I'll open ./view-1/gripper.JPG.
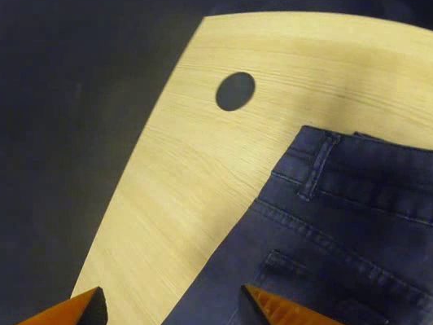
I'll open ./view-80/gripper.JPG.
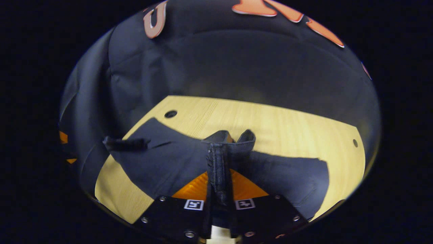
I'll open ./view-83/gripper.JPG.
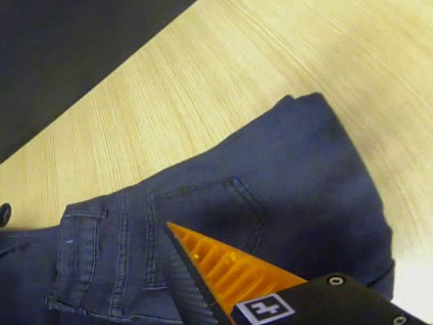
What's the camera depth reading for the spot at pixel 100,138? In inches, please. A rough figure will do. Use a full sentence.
The estimated depth of the spot at pixel 100,138 from the camera is 18 inches.
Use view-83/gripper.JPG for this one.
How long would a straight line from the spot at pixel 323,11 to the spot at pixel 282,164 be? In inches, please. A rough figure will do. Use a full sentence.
As the crow flies, the spot at pixel 323,11 to the spot at pixel 282,164 is 8 inches.
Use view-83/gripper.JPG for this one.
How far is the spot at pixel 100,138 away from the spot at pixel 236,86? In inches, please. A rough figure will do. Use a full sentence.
The real-world distance between the spot at pixel 100,138 and the spot at pixel 236,86 is approximately 9 inches.
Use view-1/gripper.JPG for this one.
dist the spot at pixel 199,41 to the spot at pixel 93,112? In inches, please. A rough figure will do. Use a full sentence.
The distance of the spot at pixel 199,41 from the spot at pixel 93,112 is about 8 inches.
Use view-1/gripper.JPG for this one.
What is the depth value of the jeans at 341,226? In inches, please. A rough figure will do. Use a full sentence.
The camera is separated from the jeans at 341,226 by 7 inches.
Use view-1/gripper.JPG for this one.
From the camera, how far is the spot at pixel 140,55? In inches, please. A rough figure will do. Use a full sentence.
The depth of the spot at pixel 140,55 is 13 inches.
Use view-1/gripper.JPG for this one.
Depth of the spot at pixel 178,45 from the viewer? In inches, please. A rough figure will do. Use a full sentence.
The distance from the camera to the spot at pixel 178,45 is 14 inches.
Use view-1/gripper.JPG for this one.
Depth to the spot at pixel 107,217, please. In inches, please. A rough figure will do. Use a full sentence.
The range from the camera to the spot at pixel 107,217 is 15 inches.
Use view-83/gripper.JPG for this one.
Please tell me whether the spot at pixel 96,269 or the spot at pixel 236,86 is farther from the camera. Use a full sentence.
Between the spot at pixel 96,269 and the spot at pixel 236,86, the more distant from the lens is the spot at pixel 236,86.
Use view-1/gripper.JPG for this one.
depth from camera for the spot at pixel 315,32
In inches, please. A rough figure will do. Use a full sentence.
Judging by eye, the spot at pixel 315,32 is 10 inches from the camera.
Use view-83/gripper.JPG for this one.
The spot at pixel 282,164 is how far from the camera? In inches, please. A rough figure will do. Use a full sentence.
The camera sees the spot at pixel 282,164 at a depth of 12 inches.
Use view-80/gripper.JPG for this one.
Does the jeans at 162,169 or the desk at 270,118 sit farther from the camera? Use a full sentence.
Measured from the camera, the farther of the jeans at 162,169 and the desk at 270,118 is the desk.
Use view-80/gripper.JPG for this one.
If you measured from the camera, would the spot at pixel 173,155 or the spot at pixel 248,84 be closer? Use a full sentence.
Between the spot at pixel 173,155 and the spot at pixel 248,84, the lens is nearest to the spot at pixel 173,155.
